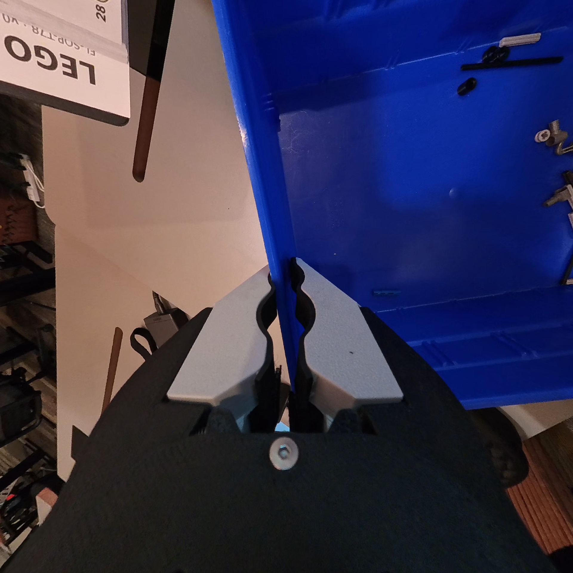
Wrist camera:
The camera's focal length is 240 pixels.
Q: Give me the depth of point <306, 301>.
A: around 9.9 cm
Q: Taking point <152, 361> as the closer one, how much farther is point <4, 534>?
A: around 300.3 cm
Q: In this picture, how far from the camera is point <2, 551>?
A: around 328.0 cm
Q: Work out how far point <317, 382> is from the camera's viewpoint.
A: around 6.8 cm
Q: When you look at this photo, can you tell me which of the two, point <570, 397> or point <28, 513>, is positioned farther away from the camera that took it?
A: point <28, 513>
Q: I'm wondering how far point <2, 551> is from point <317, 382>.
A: around 619.4 cm
